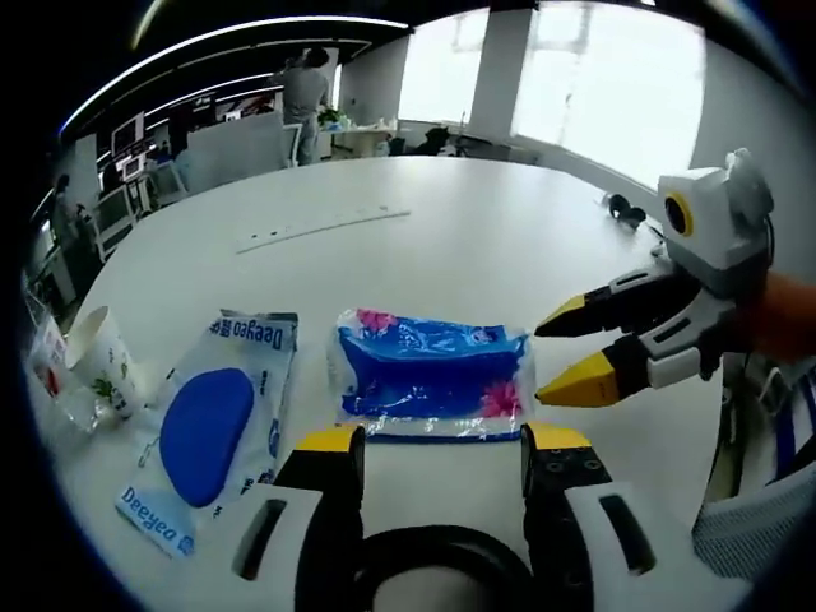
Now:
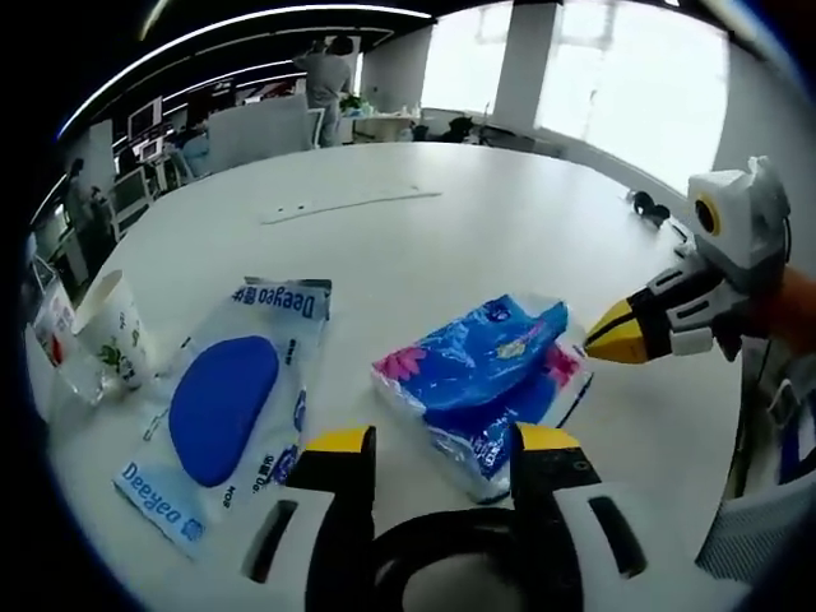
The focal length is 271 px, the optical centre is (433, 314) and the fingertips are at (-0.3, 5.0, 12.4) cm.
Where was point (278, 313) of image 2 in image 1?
[251, 345]
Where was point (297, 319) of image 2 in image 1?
[268, 351]
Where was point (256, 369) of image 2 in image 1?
[234, 399]
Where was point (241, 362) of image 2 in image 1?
[220, 393]
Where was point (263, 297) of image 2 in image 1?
[237, 330]
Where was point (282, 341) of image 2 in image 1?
[256, 372]
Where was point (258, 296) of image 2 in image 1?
[232, 329]
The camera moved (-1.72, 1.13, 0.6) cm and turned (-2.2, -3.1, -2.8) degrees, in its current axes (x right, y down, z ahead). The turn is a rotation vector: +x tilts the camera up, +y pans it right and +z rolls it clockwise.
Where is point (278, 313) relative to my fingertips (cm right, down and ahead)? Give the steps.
Match in image 1: (251, 345)
Lens distortion: too large to triangulate
Depth by eye ≈ 18.1 cm
Right of the camera ≈ -11.8 cm
Down from the camera ≈ -0.1 cm
Offset = (right, down, depth) − fingertips = (-11.8, -0.1, 18.1) − (-0.3, 5.0, 12.4) = (-11.5, -5.1, 5.7) cm
Between the fingers? no
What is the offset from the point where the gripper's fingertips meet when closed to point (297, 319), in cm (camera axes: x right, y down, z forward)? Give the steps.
Match in image 1: (268, 351)
Lens distortion: too large to triangulate
Depth by eye ≈ 18.0 cm
Right of the camera ≈ -9.9 cm
Down from the camera ≈ 0.4 cm
Offset = (right, down, depth) − fingertips = (-9.9, 0.4, 18.0) − (-0.3, 5.0, 12.4) = (-9.6, -4.6, 5.6) cm
Between the fingers? no
